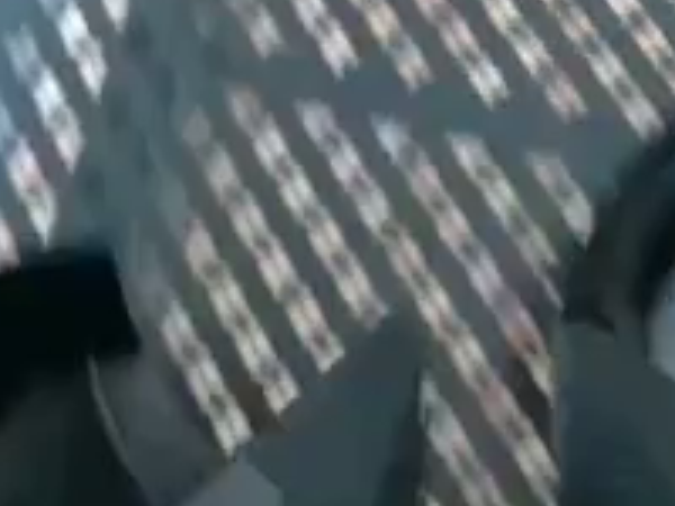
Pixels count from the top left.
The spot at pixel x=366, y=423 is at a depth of 3.2 inches.
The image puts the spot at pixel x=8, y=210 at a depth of 8.7 inches.
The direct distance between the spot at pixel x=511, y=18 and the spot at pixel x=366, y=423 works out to 6.3 inches.
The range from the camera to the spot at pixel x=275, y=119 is 8.7 inches.
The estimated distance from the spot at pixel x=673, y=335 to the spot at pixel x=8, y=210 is 5.1 inches.
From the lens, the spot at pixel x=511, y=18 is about 8.8 inches away.
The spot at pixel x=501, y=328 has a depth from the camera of 8.2 inches.
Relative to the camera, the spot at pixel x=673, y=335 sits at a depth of 7.6 inches.
